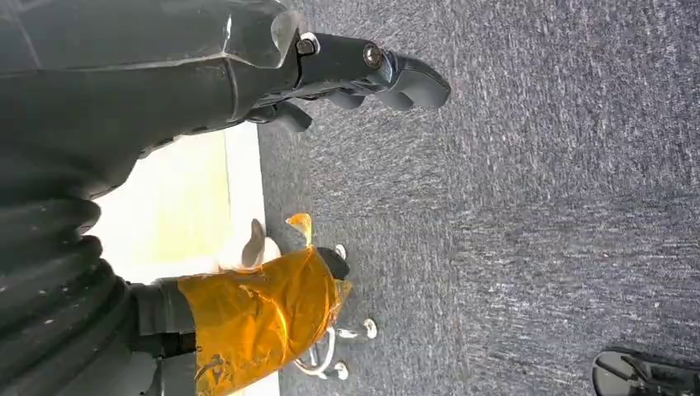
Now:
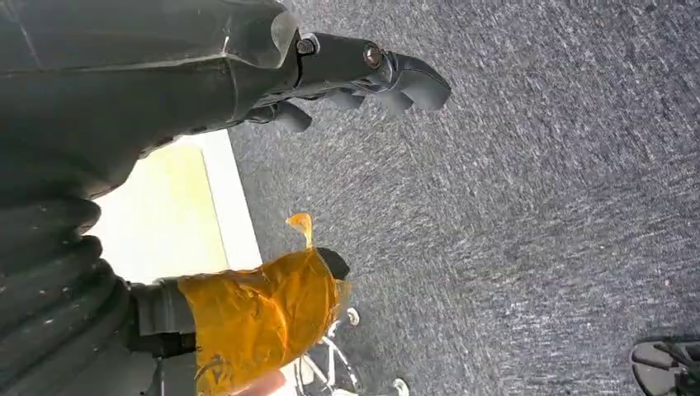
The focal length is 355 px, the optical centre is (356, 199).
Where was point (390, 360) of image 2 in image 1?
[366, 301]
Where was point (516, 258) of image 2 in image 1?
[516, 242]
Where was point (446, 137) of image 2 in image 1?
[481, 101]
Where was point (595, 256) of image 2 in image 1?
[595, 262]
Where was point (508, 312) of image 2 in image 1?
[491, 289]
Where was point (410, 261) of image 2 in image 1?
[409, 217]
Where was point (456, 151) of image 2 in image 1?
[488, 119]
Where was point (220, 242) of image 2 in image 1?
[223, 149]
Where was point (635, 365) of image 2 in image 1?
[596, 368]
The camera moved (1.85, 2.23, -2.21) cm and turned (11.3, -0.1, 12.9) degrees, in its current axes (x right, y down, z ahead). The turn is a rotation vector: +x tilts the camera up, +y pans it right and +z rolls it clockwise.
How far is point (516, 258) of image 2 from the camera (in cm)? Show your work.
Same point in image 1: (516, 242)
Lens distortion: small
With the camera's turn undone = (516, 242) rotated by (-11.3, 0.1, -12.9) degrees = (536, 276)
Parallax in x = 536 - 516 = 20 px
Pixels from centre = 536 - 356 = 180 px
Depth = (focal length * move right - pixels from centre * move ahead) / parallax = (355 * 1.85 - 180 * (-2.21)) / 20 = (656.75 - (-397.8)) / 20 = 1054.55 / 20 = 52.7 cm
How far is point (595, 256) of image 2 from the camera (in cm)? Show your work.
Same point in image 1: (595, 262)
Lens distortion: small
With the camera's turn undone = (595, 262) rotated by (-11.3, 0.1, -12.9) degrees = (622, 278)
Parallax in x = 622 - 595 = 27 px
Pixels from centre = 622 - 356 = 266 px
Depth = (focal length * move right - pixels from centre * move ahead) / parallax = (355 * 1.85 - 266 * (-2.21)) / 27 = (656.75 - (-587.86)) / 27 = 1244.61 / 27 = 46.1 cm
